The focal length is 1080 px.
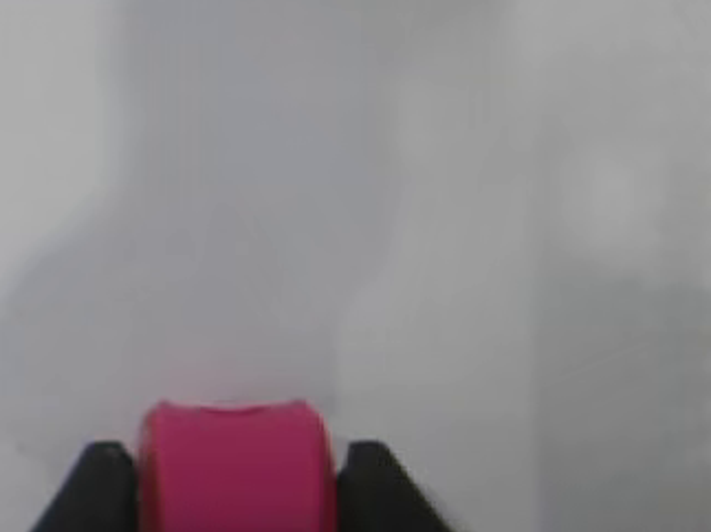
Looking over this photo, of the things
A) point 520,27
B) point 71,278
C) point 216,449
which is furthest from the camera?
point 520,27

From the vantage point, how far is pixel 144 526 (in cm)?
10.5

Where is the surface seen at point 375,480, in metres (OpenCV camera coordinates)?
(0.002, 0.021, 0.107)

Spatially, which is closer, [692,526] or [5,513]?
[5,513]

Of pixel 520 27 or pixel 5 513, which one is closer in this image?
pixel 5 513

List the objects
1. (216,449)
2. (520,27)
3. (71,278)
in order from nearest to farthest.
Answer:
1. (216,449)
2. (71,278)
3. (520,27)

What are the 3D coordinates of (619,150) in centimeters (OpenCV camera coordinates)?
(3.6, -1.6, 15.5)

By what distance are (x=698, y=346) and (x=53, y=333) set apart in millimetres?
90

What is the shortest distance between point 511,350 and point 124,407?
5.3 centimetres

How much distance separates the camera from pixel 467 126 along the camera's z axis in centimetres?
14.6

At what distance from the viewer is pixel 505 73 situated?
14.8cm

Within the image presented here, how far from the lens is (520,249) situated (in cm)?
14.9

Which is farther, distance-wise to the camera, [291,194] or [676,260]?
[676,260]

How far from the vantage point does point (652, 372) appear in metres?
0.157

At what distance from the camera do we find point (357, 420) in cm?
14.1

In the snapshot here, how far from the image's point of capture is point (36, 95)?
0.412ft

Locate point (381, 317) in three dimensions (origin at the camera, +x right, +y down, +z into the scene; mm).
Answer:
(3, 7, 142)

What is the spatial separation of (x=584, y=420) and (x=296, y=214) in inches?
1.97

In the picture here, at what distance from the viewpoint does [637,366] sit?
0.156 meters

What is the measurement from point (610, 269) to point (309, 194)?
0.045 meters

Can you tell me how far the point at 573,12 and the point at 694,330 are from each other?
0.048 m

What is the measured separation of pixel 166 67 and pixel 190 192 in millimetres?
16

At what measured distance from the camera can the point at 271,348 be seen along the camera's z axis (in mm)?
137
